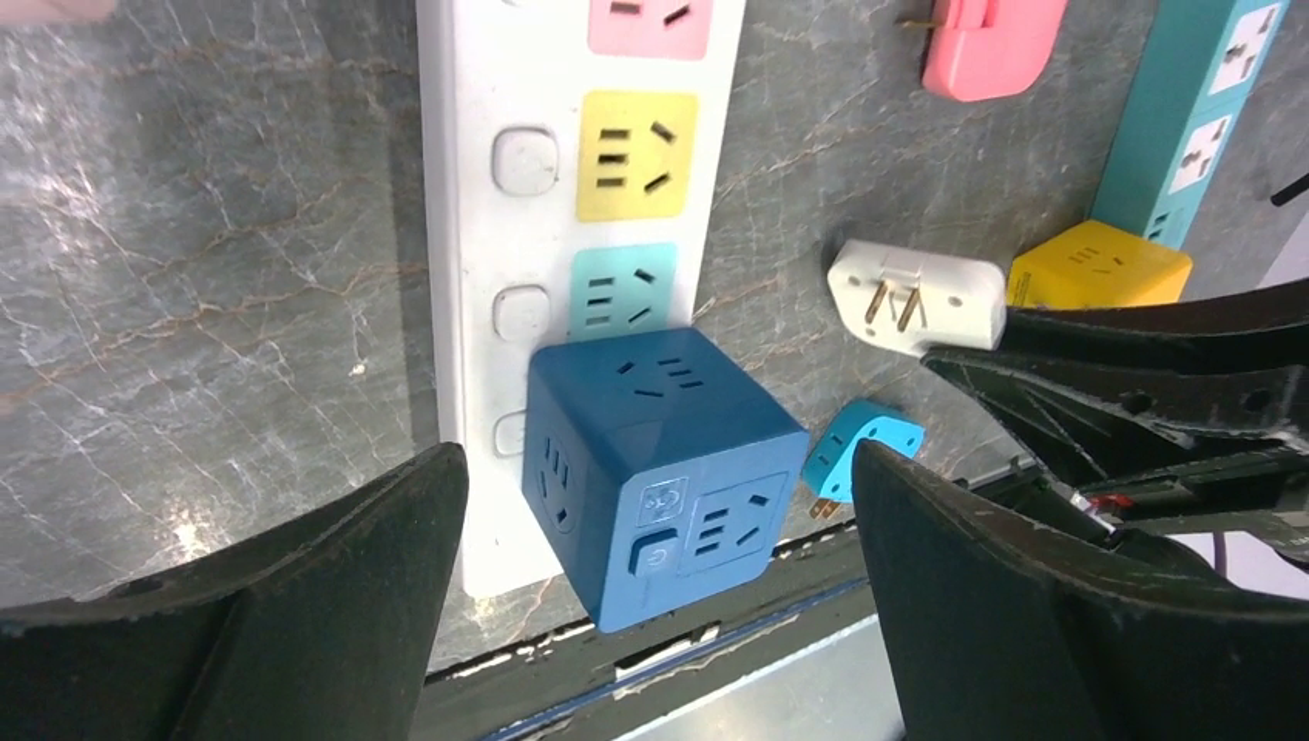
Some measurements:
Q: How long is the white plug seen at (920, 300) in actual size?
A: 0.067 m end to end.
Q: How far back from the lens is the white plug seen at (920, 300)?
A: It's roughly 0.256 m from the lens.
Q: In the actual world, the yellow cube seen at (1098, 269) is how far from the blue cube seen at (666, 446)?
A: Just about 0.283 m.
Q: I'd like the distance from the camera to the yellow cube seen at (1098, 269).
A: Roughly 0.332 m from the viewpoint.
